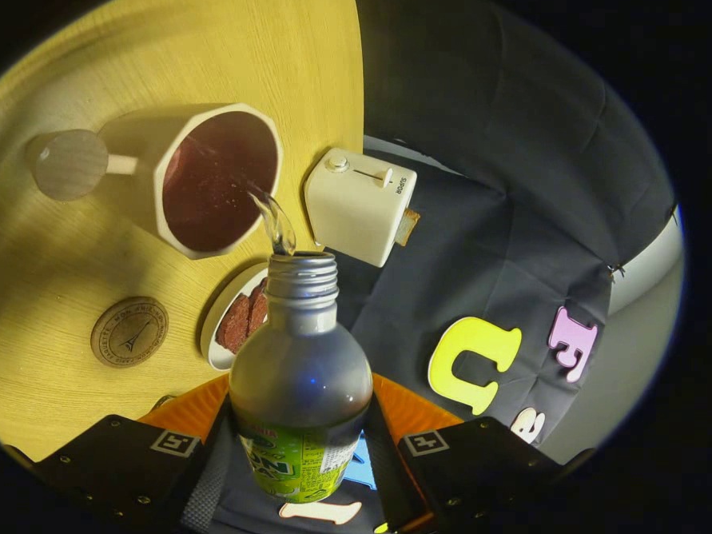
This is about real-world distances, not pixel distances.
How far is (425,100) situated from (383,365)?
943 millimetres

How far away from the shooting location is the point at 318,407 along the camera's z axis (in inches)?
3.27

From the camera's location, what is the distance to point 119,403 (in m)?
0.145

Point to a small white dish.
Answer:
(220, 356)

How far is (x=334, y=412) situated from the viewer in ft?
0.281

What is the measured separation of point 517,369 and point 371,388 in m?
0.898

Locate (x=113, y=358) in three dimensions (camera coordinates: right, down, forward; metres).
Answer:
(-0.197, 0.090, 0.134)

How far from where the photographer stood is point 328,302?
96 mm

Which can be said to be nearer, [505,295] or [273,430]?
[273,430]

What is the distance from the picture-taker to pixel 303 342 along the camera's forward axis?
91 mm

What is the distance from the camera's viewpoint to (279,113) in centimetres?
24.6

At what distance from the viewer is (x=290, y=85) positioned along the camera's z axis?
228 millimetres

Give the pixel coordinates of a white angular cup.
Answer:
[202, 178]

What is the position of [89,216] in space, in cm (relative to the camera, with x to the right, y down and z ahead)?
(-15.2, -3.7, 9.0)

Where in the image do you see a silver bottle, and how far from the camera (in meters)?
(300, 366), 0.086 meters

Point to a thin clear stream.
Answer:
(272,218)

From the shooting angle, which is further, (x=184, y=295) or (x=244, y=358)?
(x=184, y=295)

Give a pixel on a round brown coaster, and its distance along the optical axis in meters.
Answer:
(129, 331), 0.151 meters

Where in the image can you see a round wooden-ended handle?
[66, 163]

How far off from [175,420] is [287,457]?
5.3 cm

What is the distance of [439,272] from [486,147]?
54.2 cm

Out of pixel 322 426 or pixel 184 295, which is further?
pixel 184 295

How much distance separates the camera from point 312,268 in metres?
0.089
